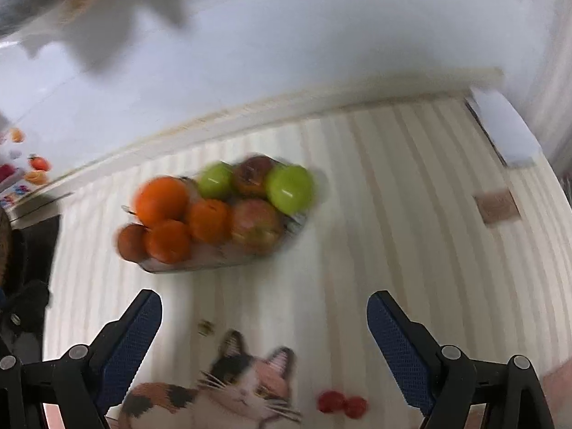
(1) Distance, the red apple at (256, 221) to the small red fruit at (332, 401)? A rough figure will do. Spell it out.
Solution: twenty-two centimetres
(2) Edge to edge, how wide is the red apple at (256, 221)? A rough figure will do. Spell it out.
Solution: six centimetres
